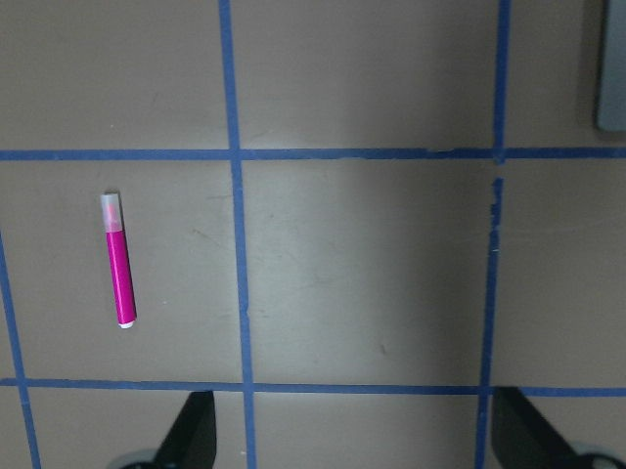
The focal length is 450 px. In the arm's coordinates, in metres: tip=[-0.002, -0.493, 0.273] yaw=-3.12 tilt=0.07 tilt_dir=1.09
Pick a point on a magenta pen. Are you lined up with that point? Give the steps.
Magenta pen: at (111, 212)
Spot straight below the gripper: (340, 243)
Offset right in the picture: about -0.218 m
Offset up in the picture: about 0.034 m
Picture right, in the arm's axes = (cos(yaw), sin(yaw)) = (cos(-3.12), sin(-3.12)) = (-1.000, -0.022)
Picture up, in the arm's axes = (-sin(yaw), cos(yaw)) = (0.022, -1.000)
Move = offset right * picture right + offset up * picture up = -0.218 * (-1.000, -0.022) + 0.034 * (0.022, -1.000) = (0.219, -0.029) m
Target = tip + move = (-0.002, -0.493) + (0.219, -0.029) = (0.217, -0.522) m
Distance to move = sqrt(0.219^2 + (-0.029)^2) = 0.221 m
Lined up (within 0.02 m)? 0.221 >= 0.02, so no
